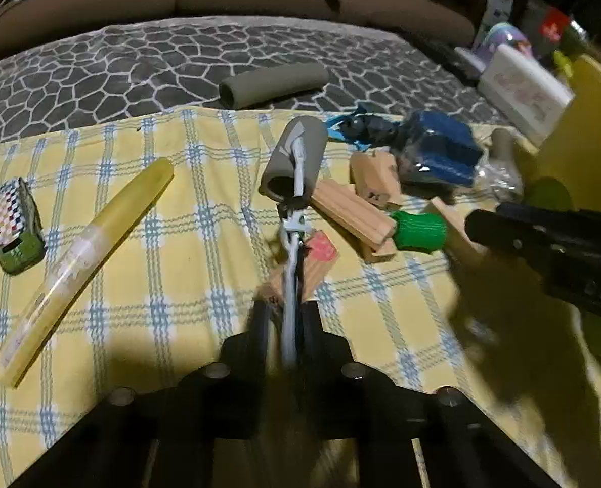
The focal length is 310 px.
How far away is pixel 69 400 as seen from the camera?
0.090 m

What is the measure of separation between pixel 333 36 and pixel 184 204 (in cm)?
36.2

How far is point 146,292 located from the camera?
0.416 ft

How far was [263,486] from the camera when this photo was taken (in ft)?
0.305

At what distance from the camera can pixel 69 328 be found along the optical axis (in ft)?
0.350

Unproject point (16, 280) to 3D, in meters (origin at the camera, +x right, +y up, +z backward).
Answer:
(-0.142, -0.020, -0.108)

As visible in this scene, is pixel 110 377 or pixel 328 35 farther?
pixel 328 35

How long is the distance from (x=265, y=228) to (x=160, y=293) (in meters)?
0.063

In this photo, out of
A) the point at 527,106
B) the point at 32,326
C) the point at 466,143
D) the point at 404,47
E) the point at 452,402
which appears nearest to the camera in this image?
the point at 452,402

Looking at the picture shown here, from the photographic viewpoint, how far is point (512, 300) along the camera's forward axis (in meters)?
0.175

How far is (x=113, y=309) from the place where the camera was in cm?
11.8

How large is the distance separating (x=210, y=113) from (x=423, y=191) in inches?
6.35

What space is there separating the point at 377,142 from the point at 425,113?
45 mm

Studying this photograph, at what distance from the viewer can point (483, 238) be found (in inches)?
5.86

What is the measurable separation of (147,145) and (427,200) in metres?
0.191

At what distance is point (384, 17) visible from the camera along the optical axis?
2.789ft

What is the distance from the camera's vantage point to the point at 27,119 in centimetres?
16.9

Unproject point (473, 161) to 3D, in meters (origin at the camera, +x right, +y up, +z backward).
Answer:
(0.119, 0.055, -0.185)

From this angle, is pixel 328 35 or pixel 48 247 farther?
pixel 328 35

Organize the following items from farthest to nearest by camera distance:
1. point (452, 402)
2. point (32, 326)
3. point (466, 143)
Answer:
point (466, 143) → point (32, 326) → point (452, 402)

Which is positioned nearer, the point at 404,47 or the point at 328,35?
the point at 328,35

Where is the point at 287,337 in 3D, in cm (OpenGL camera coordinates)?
(-0.5, -3.7, -11.9)
